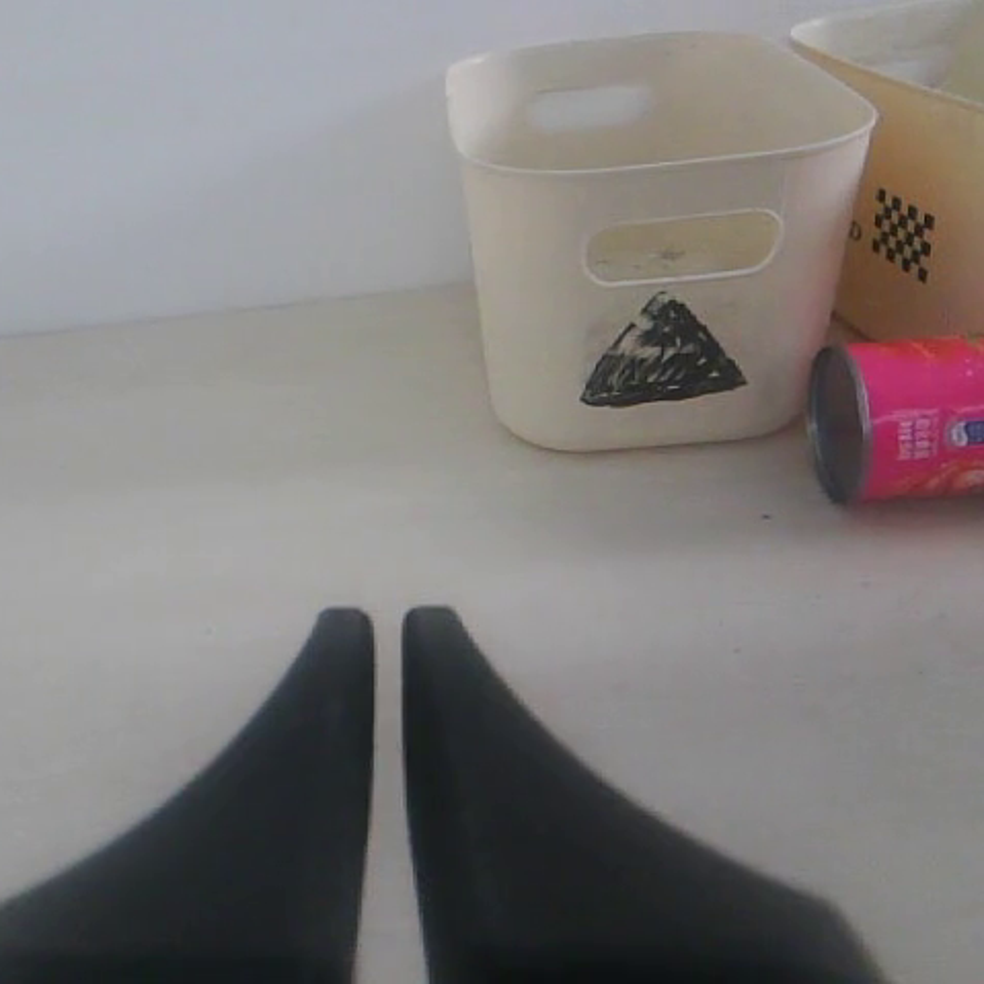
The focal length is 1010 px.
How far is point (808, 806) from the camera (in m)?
0.310
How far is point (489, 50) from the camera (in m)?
0.597
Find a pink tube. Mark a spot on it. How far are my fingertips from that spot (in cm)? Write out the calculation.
Where the fingertips would meet: at (405, 715), depth: about 12.0 cm
Pink tube: at (941, 415), depth: about 36.7 cm
Ahead = object depth - fingertip depth = 36.7 - 12.0 = 24.7 cm
Right of the fingertips: about 19.6 cm
Down from the fingertips: about -4.2 cm
Total distance = sqrt(ahead^2 + right^2 + down^2) = sqrt(24.7^2 + 19.6^2 + (-4.2)^2) = 31.8 cm
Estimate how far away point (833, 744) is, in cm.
32.9
